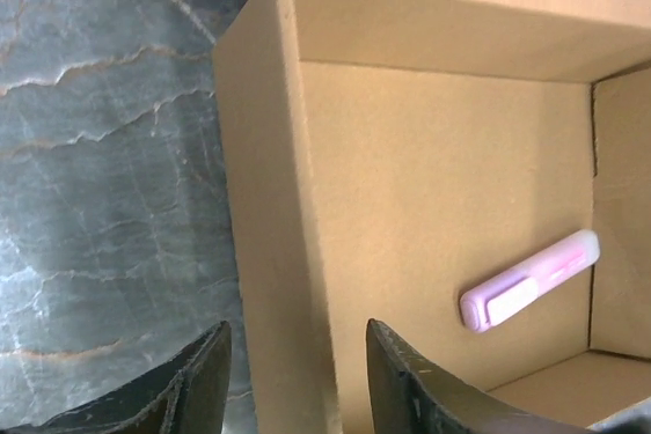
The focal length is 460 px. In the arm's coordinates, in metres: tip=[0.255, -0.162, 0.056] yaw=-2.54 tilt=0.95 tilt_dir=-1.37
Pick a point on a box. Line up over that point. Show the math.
Box: at (416, 142)
Going straight down, the gripper lands at: (286, 329)
Error right in the image ~ 0.088 m
Error up in the image ~ 0.081 m
Image right, in the arm's axes = (cos(yaw), sin(yaw)) = (cos(-2.54), sin(-2.54)) = (-0.824, -0.566)
Image up, in the arm's axes = (-sin(yaw), cos(yaw)) = (0.566, -0.824)
Move = error right * image right + error up * image up = 0.088 * (-0.824, -0.566) + 0.081 * (0.566, -0.824) = (-0.027, -0.117) m
New position = tip + move = (0.255, -0.162) + (-0.027, -0.117) = (0.228, -0.279) m
Distance to move = sqrt((-0.027)**2 + (-0.117)**2) = 0.120 m
Already lined up (within 0.02 m)? 0.120 >= 0.02, so no
